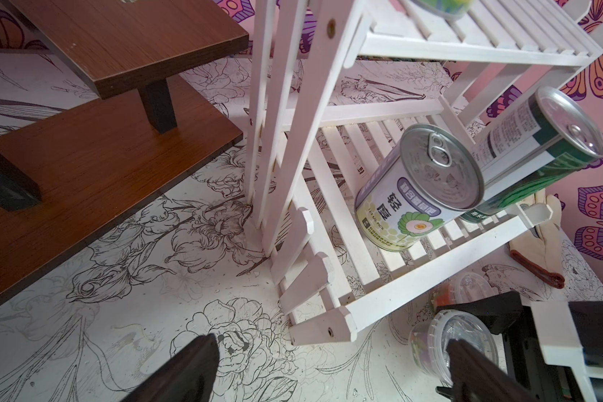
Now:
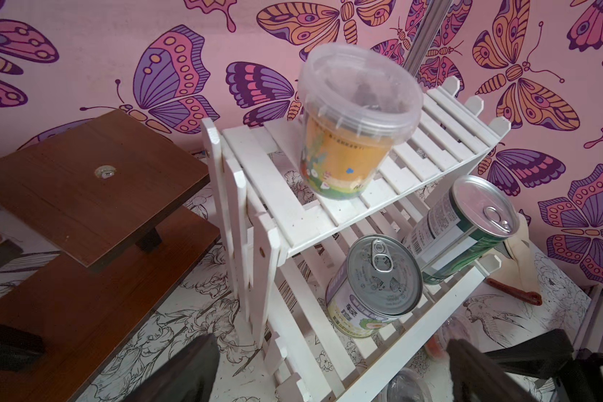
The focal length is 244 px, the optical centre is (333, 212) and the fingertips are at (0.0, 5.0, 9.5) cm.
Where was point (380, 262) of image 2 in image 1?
[437, 154]
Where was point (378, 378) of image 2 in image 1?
[403, 292]
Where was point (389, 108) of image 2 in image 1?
out of view
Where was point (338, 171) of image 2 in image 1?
out of view
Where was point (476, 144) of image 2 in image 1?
[577, 45]
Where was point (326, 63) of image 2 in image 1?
out of view
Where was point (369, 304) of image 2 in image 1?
[424, 189]
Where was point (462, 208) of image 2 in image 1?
[547, 114]
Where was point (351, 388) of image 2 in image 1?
[372, 293]
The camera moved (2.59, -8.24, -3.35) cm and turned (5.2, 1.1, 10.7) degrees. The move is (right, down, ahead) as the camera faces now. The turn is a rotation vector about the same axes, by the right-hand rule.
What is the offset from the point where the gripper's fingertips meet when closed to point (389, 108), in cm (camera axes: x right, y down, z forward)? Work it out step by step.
Match in image 1: out of view, so can't triangulate
Depth ≈ 12.6 cm
Right of the camera ≈ 2.9 cm
Down from the camera ≈ -5.1 cm
Offset = (right, down, depth) - fingertips = (2.9, -5.1, 12.6) - (0.0, 5.0, 9.5) = (2.9, -10.1, 3.1) cm
Between the fingers? no
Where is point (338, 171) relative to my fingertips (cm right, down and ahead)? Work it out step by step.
Match in image 1: out of view, so can't triangulate
Depth ≈ 14.3 cm
Right of the camera = (x - centre x) × depth / focal length = (338 - 333) × 14.3 / 244 = 0.3 cm
Down from the camera = (y - centre y) × depth / focal length = (171 - 212) × 14.3 / 244 = -2.4 cm
Offset = (right, down, depth) - fingertips = (0.3, -2.4, 14.3) - (0.0, 5.0, 9.5) = (0.3, -7.4, 4.8) cm
Between the fingers? no
